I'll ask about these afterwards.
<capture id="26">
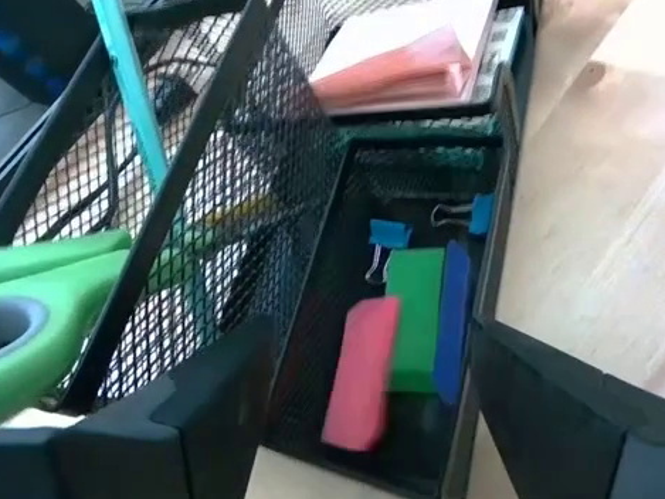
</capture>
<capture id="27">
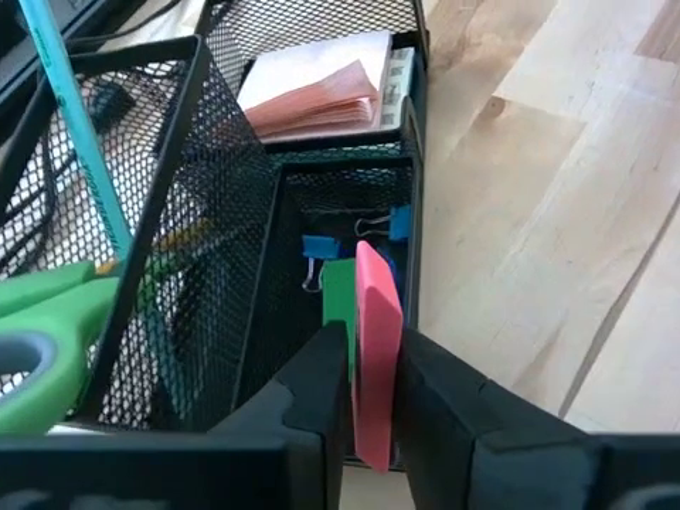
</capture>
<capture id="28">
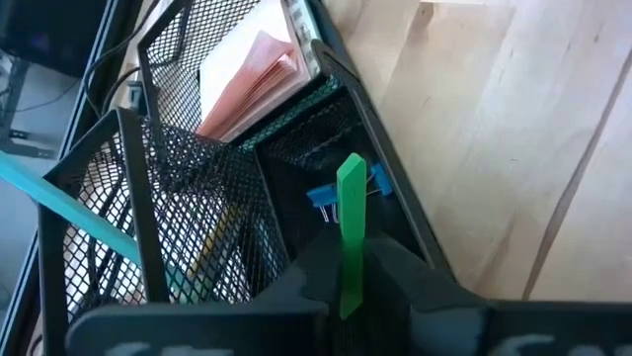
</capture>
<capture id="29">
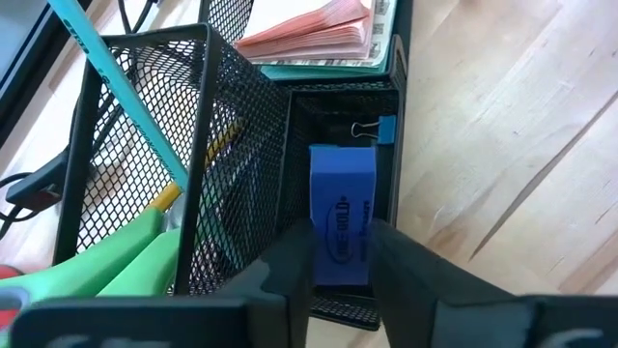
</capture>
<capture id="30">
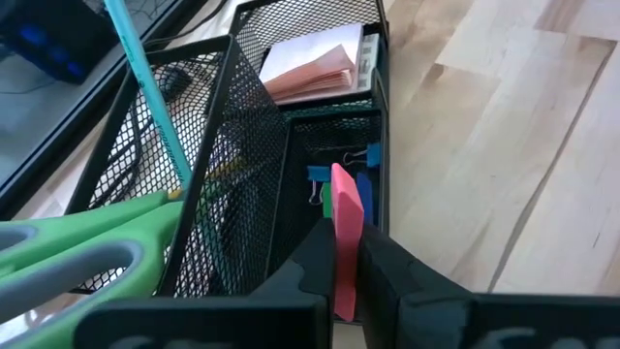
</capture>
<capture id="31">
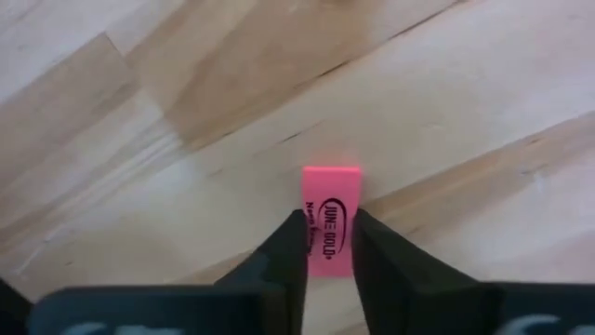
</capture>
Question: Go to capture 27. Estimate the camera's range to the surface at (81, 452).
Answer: 33 mm

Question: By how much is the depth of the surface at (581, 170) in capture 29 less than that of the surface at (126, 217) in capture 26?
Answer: 113 mm

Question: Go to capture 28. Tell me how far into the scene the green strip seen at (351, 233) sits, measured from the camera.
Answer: 100 mm

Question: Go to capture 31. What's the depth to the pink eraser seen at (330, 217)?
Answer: 107 mm

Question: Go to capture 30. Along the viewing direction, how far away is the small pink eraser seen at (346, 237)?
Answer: 87 mm

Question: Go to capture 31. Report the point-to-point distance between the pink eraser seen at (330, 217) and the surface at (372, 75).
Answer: 49 mm

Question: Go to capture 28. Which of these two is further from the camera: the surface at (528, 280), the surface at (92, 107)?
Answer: The surface at (92, 107)

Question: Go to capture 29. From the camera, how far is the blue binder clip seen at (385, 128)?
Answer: 166 mm

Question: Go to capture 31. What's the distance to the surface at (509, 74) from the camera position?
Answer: 91 mm

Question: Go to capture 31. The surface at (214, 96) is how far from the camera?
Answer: 96 mm

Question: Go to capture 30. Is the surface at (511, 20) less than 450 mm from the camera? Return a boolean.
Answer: True

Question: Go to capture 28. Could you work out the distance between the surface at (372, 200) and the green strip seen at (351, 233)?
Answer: 56 mm

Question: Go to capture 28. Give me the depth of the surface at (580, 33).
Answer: 124 mm

